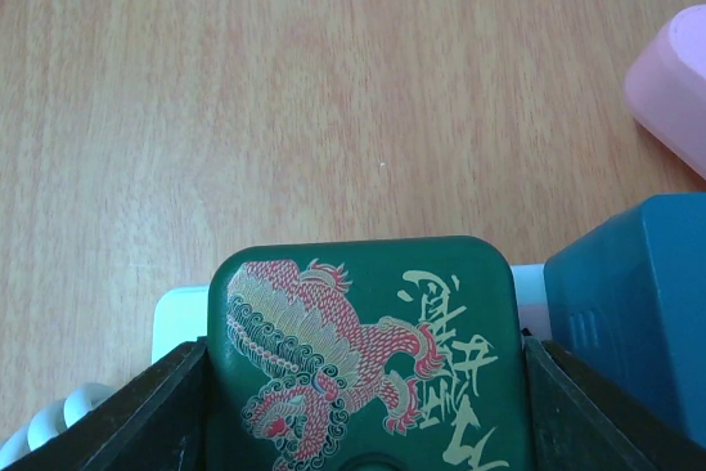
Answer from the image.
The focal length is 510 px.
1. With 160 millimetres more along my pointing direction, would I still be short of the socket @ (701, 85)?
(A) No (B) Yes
(A)
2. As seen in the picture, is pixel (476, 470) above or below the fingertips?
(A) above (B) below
(B)
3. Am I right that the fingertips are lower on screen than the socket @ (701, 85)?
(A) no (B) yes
(B)
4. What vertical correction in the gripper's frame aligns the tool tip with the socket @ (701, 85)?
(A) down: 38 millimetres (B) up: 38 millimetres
(B)
